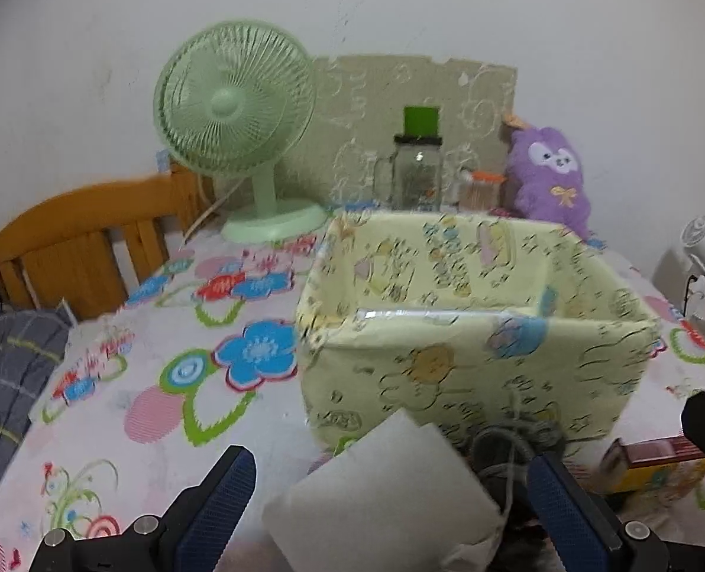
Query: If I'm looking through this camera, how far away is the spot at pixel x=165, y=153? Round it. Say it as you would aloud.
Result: sixty-three centimetres
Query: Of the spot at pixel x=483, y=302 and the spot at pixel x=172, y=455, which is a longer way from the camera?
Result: the spot at pixel x=483, y=302
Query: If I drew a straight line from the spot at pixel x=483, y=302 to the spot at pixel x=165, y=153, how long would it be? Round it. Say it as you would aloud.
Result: sixty-six centimetres
